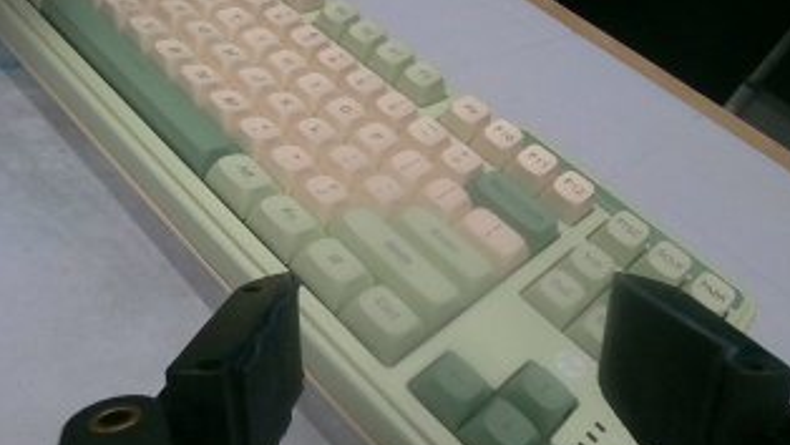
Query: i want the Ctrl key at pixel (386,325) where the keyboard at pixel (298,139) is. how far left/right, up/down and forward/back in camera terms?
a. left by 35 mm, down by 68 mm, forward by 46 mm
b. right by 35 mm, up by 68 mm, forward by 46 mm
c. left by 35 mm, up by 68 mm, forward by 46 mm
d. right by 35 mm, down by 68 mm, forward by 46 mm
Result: c. left by 35 mm, up by 68 mm, forward by 46 mm
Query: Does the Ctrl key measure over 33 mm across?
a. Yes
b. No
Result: b. No
